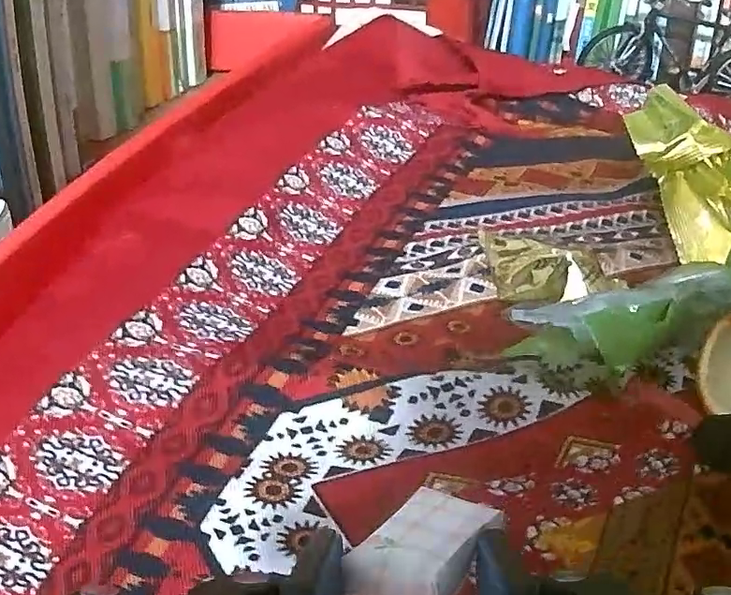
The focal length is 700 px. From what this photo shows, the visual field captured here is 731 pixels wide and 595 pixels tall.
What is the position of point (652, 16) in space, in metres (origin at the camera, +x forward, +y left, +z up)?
(0.450, -0.203, 0.210)

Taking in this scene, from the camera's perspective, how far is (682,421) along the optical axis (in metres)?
0.22

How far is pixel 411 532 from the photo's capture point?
14.8 cm

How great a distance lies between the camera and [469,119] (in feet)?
1.34

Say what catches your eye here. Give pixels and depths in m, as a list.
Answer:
- patterned red cloth [195,387]: 0.234 m
- peel [722,369]: 0.222 m
- small white box [423,552]: 0.141 m
- model bicycle [689,39]: 0.452 m

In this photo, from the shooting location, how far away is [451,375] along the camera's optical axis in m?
0.25

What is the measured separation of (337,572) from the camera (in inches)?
5.03

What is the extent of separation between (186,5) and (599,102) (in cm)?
30.2

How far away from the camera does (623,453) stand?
0.704 feet

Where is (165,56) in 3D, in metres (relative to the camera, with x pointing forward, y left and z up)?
(0.479, 0.147, 0.178)

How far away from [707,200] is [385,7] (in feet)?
0.95

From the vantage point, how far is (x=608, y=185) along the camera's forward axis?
35.9 centimetres

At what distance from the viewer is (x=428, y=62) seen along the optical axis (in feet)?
1.40

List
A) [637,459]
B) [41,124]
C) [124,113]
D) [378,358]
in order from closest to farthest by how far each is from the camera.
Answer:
[637,459]
[378,358]
[41,124]
[124,113]

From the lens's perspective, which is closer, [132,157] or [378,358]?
[378,358]

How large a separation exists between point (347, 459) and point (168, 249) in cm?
12.2

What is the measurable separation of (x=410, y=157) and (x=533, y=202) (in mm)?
69

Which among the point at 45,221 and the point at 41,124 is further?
the point at 41,124
